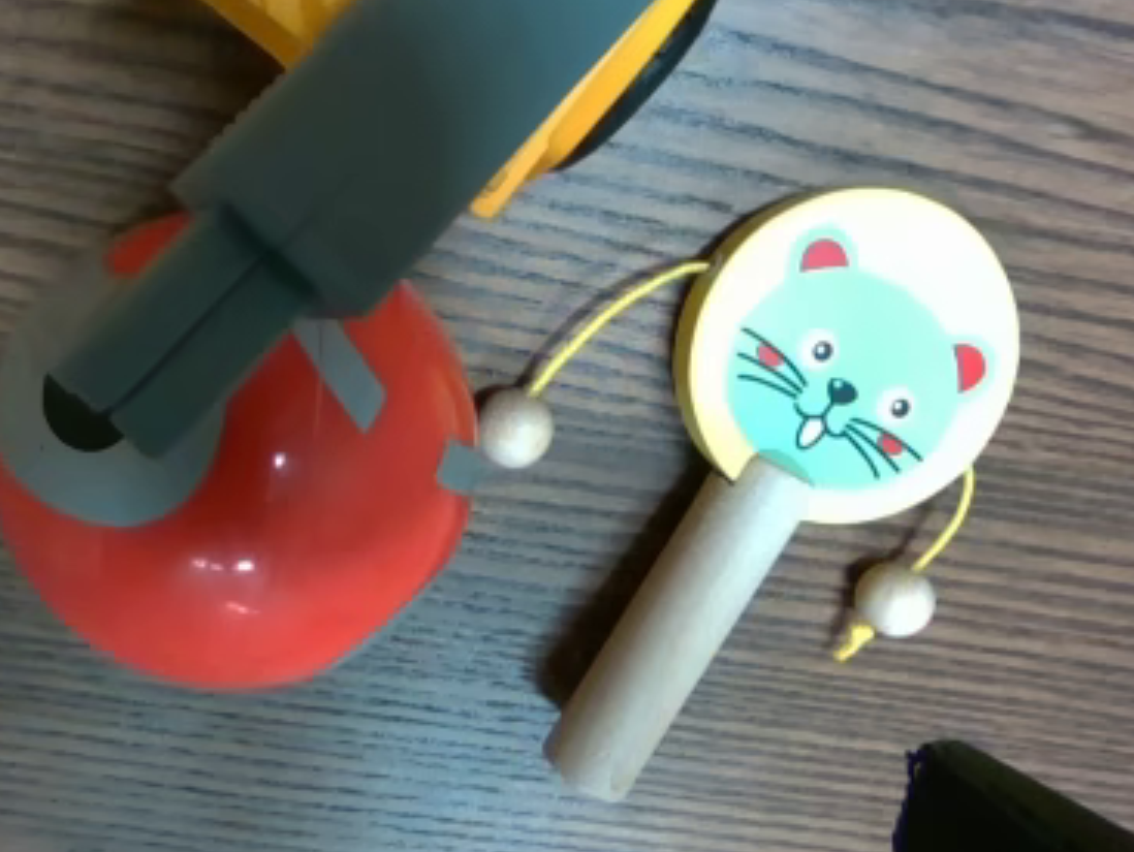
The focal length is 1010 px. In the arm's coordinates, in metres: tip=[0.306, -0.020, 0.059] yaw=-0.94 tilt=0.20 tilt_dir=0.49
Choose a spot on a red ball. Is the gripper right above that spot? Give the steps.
Red ball: pixel (230, 596)
Where the gripper would land: (402, 519)
Gap right in the image ≈ -0.019 m
Gap up in the image ≈ 0.014 m, after correcting for the viewing angle (in raw pixels, the point is below the landing spot)
Image right, in the arm's axes = (cos(yaw), sin(yaw)) = (cos(-0.94), sin(-0.94)) = (0.590, -0.808)
Image up, in the arm's axes = (-sin(yaw), cos(yaw)) = (0.808, 0.590)
Move = gap right × image right + gap up × image up = -0.019 × (0.590, -0.808) + 0.014 × (0.808, 0.590) = (0.000, 0.024) m
Target = tip + move = (0.306, -0.020) + (0.000, 0.024) = (0.306, 0.004) m
Distance to move = √(0.000² + 0.024²) = 0.024 m
Lined up (within 0.02 m)? 0.024 ≥ 0.02, so no
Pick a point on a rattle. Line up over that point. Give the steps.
Rattle: pixel (850, 320)
Where the gripper would land: (402, 519)
Gap right in the image ≈ 0.065 m
Gap up in the image ≈ 0.034 m
Image right, in the arm's axes = (cos(yaw), sin(yaw)) = (cos(-0.94), sin(-0.94)) = (0.590, -0.808)
Image up, in the arm's axes = (-sin(yaw), cos(yaw)) = (0.808, 0.590)
Move = gap right × image right + gap up × image up = 0.065 × (0.590, -0.808) + 0.034 × (0.808, 0.590) = (0.066, -0.032) m
Target = tip + move = (0.306, -0.020) + (0.066, -0.032) = (0.372, -0.052) m
Distance to move = √(0.066² + (-0.032)²) = 0.073 m
Lined up already (within 0.02 m)? 0.073 ≥ 0.02, so no
